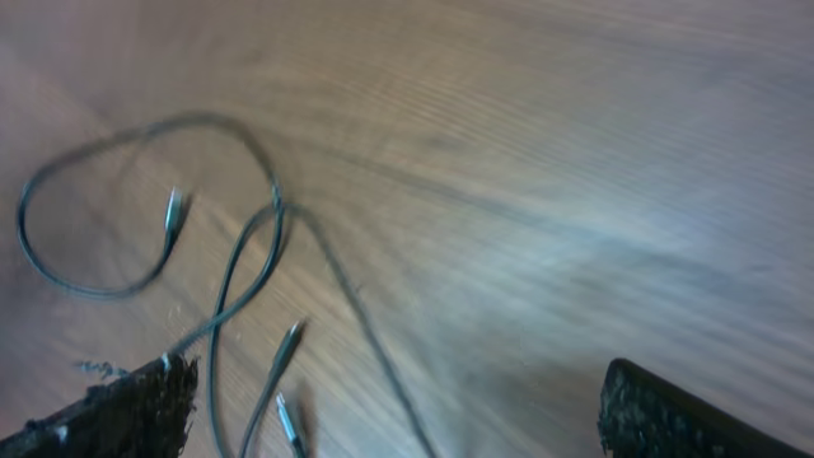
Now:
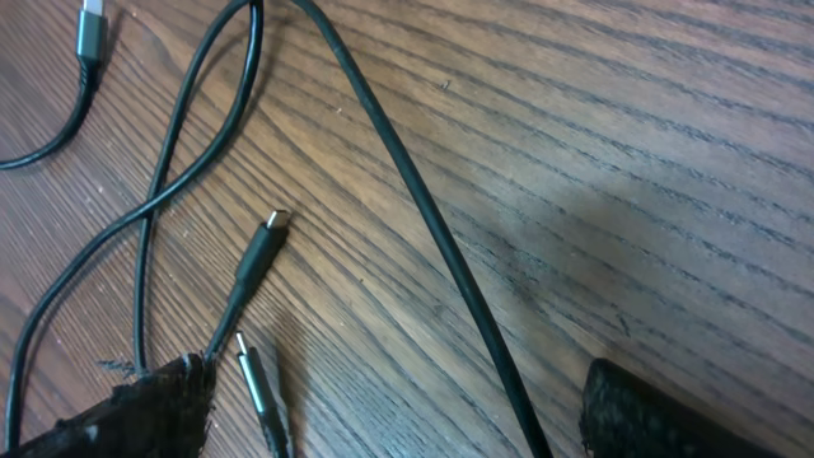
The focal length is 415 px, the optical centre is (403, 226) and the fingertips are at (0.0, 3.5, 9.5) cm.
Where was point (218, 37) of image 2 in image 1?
[255, 221]
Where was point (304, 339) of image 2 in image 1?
[314, 396]
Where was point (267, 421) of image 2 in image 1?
[293, 445]
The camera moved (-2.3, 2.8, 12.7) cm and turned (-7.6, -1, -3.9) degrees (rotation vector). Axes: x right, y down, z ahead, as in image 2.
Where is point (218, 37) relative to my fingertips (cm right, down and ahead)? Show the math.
Same point in image 1: (255, 221)
Lens distortion: small
Without the rotation = (255, 221) rotated by (7.6, 1, 3.9) degrees = (264, 156)
Parallax in y = 156 − 37 = 119 px
Pixels from centre = 156 − 226 = -70 px
Depth = (focal length × move down − pixels from centre × move ahead) ÷ parallax = (415 × 2.8 − (-70) × 12.7) ÷ 119 = (1162 − (-889)) ÷ 119 = 2051 ÷ 119 = 17.2 cm
Right of the camera = (x − centre x) × depth ÷ focal length = (218 − 403) × 17.2 ÷ 415 = -7.7 cm
Down from the camera = (y − centre y) × depth ÷ focal length = (37 − 226) × 17.2 ÷ 415 = -7.8 cm
From the fingertips = (right, down, depth) − fingertips = (-7.7, -7.8, 17.2) − (0.0, 3.5, 9.5) = (-7.7, -11.3, 7.7) cm
Is that point where the fingertips would close? no
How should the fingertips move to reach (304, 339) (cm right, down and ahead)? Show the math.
Same point in image 1: (314, 396)
Lens distortion: small, but the shift is too small to rely on once the turn is undone
Depth by eye ≈ 15.0 cm
Right of the camera = (x − centre x) × depth ÷ focal length = (304 − 403) × 15.0 ÷ 415 = -3.6 cm
Down from the camera = (y − centre y) × depth ÷ focal length = (339 − 226) × 15.0 ÷ 415 = 4.1 cm
From the fingertips = (right, down, depth) − fingertips = (-3.6, 4.1, 15.0) − (0.0, 3.5, 9.5) = (-3.6, 0.6, 5.5) cm
Is that point where the fingertips would close? no
